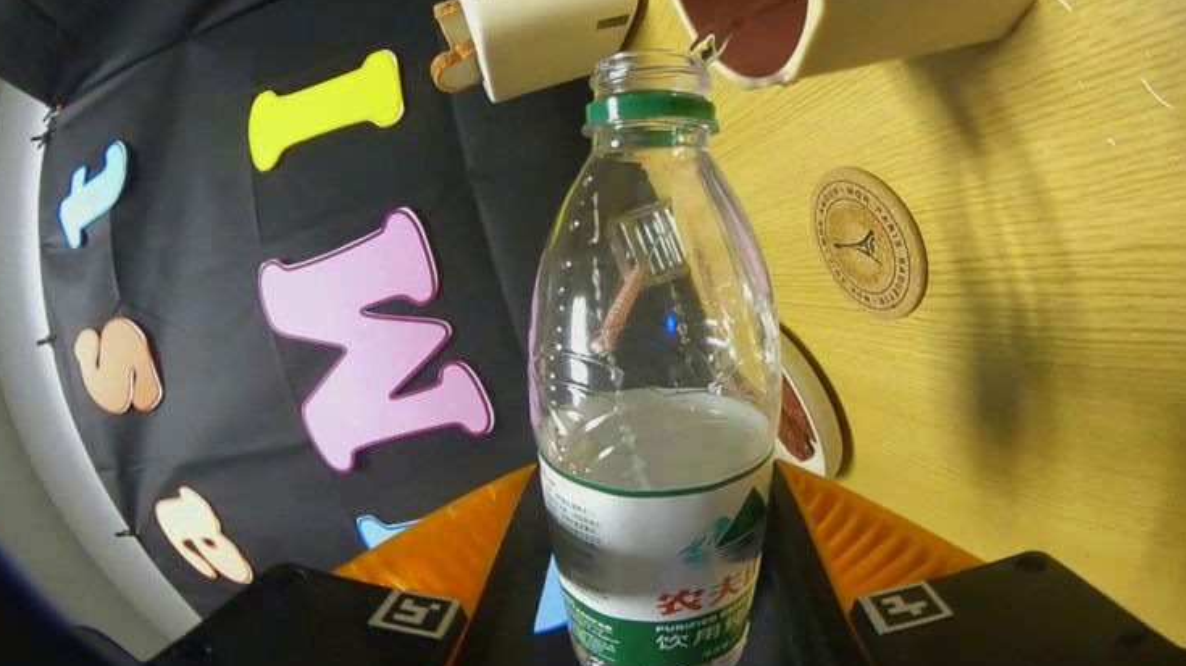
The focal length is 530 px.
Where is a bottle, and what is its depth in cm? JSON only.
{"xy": [654, 326], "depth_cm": 10.2}
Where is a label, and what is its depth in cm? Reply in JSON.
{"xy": [660, 552], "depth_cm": 9.8}
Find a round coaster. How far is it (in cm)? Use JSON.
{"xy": [868, 241], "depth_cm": 27.3}
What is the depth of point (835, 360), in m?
0.354
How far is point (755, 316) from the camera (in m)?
0.111
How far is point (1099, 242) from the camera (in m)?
0.141
